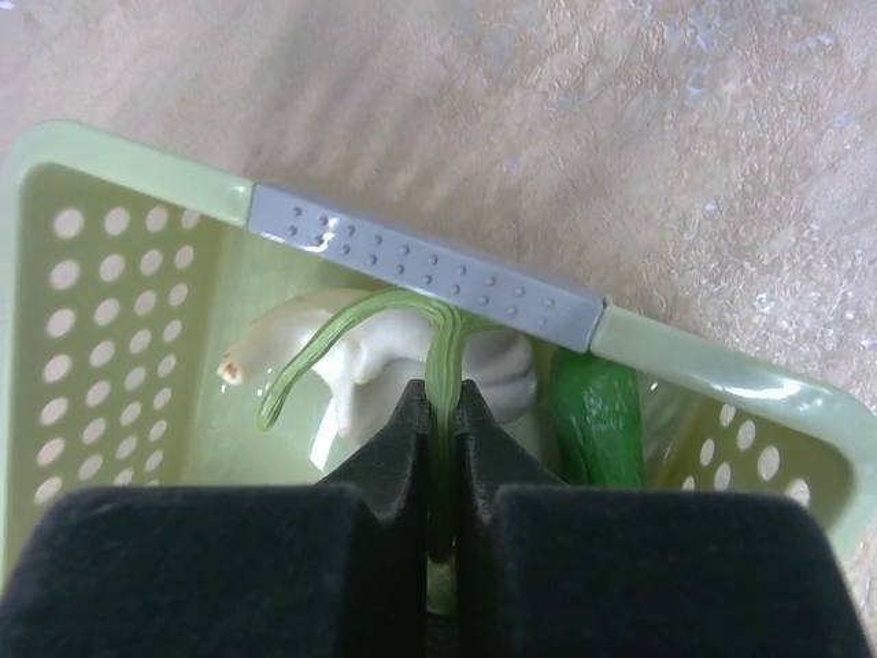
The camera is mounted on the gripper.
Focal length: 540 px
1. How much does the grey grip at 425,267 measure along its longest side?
approx. 3.1in
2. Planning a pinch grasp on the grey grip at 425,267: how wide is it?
approx. 0.4in
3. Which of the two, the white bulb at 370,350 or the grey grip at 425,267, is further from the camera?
the white bulb
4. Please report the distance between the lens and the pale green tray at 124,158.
approx. 4.7in
